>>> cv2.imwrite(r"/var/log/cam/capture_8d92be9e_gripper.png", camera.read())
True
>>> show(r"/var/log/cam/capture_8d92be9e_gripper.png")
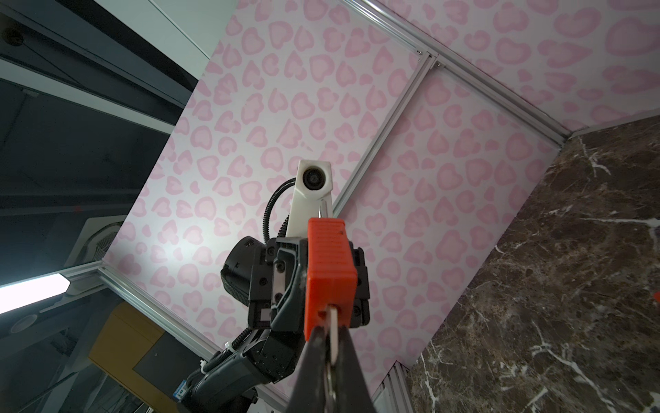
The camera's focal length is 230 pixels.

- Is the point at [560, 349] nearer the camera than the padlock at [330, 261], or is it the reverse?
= padlock at [330, 261]
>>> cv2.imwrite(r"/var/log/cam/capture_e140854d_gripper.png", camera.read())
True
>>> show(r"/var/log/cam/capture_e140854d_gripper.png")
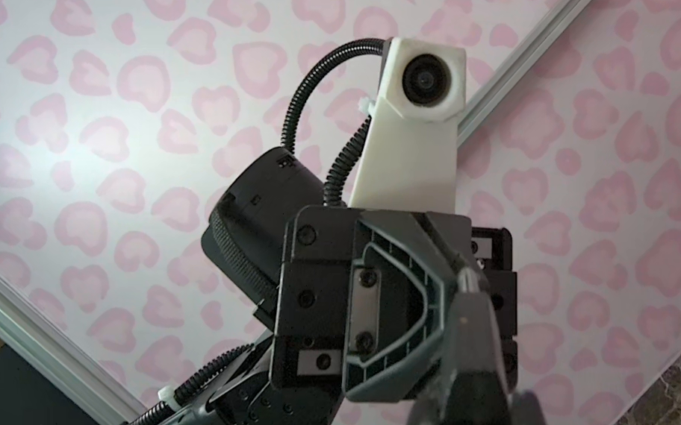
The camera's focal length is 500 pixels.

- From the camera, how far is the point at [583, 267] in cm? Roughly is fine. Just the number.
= 65
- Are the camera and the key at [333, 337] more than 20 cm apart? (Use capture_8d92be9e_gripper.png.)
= no
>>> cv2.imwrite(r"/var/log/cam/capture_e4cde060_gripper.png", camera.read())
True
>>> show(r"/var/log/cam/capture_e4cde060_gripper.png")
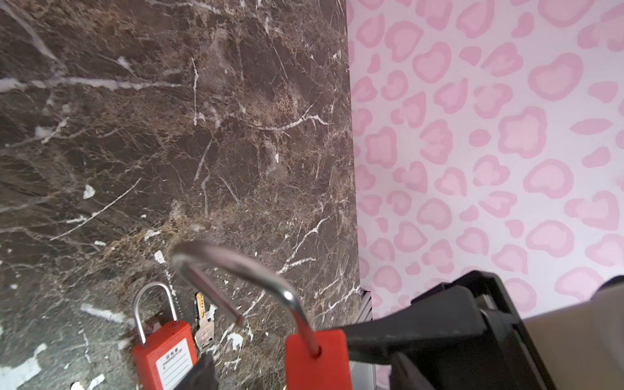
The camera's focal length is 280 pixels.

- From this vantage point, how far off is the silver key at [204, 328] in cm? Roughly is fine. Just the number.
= 26
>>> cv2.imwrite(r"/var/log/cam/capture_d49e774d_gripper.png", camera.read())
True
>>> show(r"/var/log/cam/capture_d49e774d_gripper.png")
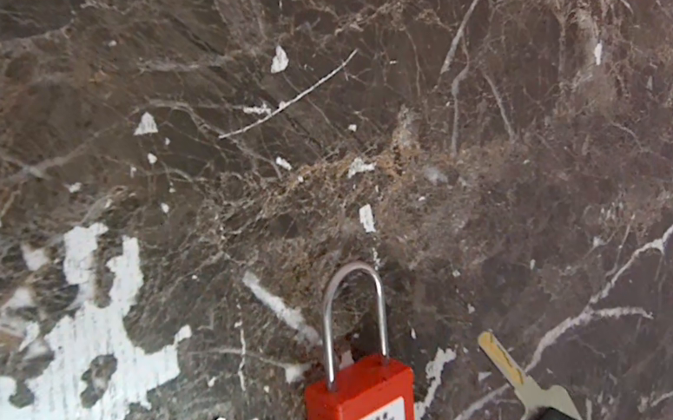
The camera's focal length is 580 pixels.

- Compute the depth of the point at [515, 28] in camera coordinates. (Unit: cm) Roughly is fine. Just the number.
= 28
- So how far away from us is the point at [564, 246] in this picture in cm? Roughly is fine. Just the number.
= 33
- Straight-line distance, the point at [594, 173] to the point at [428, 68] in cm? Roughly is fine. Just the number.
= 15
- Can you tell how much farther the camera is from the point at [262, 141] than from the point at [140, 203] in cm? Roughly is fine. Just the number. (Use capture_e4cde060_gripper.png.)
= 13
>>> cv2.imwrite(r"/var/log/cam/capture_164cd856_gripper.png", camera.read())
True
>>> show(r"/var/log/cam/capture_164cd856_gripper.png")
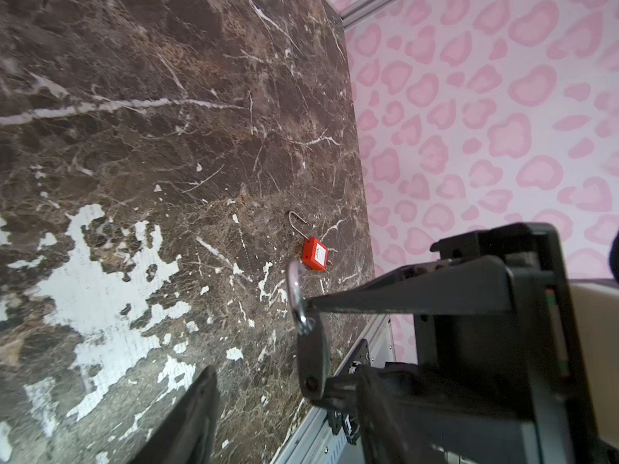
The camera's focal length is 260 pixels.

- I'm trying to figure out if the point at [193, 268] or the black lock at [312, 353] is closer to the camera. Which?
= black lock at [312, 353]
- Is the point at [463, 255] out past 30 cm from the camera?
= no
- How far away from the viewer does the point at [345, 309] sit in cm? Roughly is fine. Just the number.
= 11
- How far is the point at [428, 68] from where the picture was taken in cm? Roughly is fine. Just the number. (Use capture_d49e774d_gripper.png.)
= 25
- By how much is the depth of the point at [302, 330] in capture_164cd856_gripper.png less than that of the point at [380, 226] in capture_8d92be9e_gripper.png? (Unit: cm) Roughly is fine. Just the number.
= 57
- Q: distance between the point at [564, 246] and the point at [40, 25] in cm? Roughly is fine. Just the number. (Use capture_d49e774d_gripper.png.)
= 28
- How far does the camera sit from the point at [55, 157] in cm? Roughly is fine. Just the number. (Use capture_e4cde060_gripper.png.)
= 16
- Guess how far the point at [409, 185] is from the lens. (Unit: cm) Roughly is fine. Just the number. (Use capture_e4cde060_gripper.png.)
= 66
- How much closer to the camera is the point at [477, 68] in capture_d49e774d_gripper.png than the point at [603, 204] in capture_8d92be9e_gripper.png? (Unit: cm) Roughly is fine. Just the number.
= 13
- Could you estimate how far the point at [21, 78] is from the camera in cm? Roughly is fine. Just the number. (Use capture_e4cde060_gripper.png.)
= 15
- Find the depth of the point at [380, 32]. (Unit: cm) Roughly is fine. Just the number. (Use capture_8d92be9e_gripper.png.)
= 64
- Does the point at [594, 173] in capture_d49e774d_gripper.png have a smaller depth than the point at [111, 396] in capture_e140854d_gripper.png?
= yes
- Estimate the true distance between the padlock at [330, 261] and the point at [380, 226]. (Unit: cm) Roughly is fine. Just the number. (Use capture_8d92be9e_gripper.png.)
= 60
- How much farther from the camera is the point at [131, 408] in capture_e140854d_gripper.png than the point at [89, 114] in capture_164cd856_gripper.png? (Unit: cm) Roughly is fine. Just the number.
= 63
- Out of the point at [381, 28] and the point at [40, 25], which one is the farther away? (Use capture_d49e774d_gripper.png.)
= point at [381, 28]
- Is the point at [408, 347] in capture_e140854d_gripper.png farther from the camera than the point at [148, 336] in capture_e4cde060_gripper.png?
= no
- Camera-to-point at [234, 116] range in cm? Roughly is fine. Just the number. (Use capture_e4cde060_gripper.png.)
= 30
